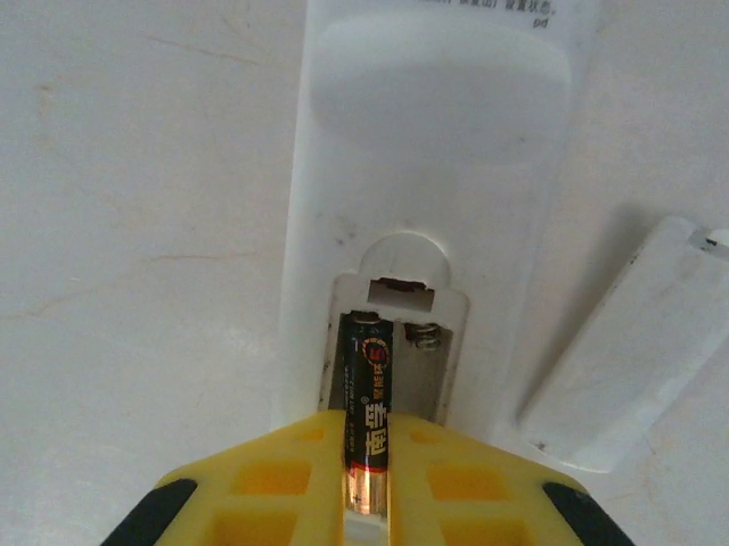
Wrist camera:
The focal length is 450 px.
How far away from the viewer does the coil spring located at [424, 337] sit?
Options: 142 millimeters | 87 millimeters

87 millimeters

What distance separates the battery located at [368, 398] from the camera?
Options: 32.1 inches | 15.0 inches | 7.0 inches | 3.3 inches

3.3 inches

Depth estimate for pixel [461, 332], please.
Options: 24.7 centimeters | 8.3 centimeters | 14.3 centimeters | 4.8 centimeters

8.3 centimeters

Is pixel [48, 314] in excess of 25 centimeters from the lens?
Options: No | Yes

No

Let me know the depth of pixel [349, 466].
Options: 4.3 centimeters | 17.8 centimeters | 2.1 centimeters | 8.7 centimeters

8.7 centimeters

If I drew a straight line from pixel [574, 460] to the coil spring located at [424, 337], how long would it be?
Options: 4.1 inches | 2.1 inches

2.1 inches

